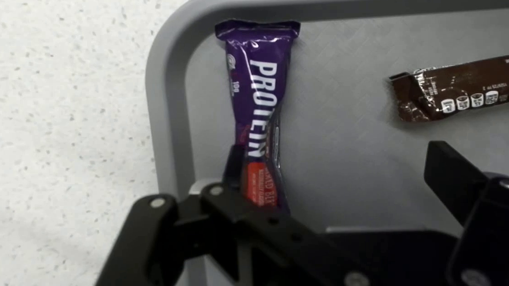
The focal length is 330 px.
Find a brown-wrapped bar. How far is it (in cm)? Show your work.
Location: (440, 91)
Opposite edges: (476, 61), (485, 106)
Apparent span = √((485 - 476)² + (106 - 61)²) = 46 px
Actual span ≈ 2.7 cm
Distance from the camera = focal length · actual span / apparent span = 330 · 2.7 / 46 = 19.4 cm
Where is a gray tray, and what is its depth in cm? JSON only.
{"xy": [387, 27], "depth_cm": 21.4}
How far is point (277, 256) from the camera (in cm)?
8.0
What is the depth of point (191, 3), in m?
0.193
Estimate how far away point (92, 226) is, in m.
0.229
